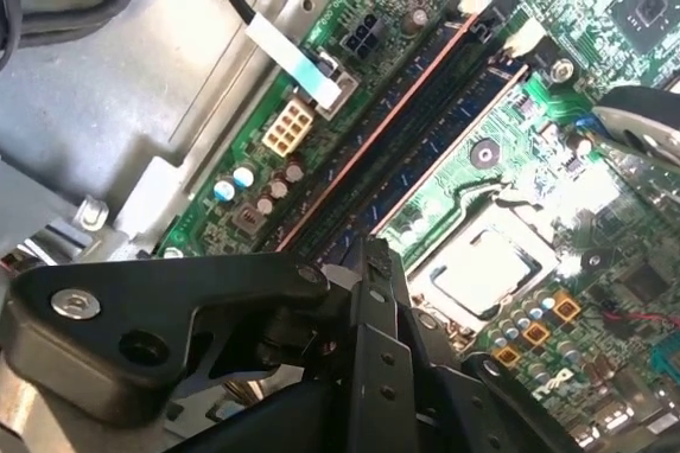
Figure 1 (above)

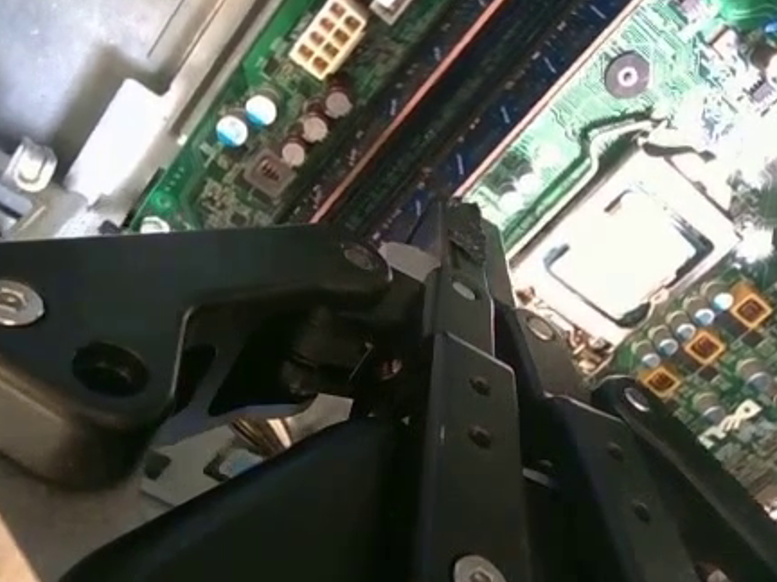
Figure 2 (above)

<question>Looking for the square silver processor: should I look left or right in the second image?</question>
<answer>right</answer>
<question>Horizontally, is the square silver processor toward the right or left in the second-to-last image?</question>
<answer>right</answer>
